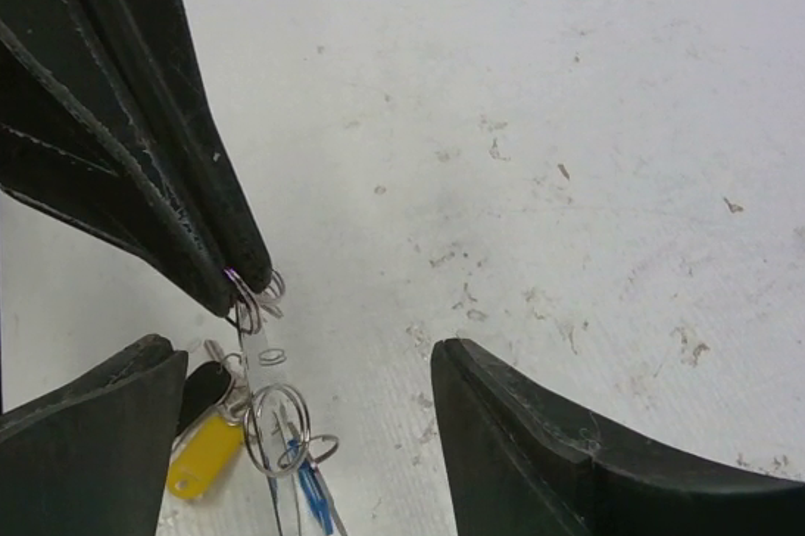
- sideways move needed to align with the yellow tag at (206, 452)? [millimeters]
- 51 millimeters left
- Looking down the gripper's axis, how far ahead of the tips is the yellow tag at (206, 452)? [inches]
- ~2.1 inches
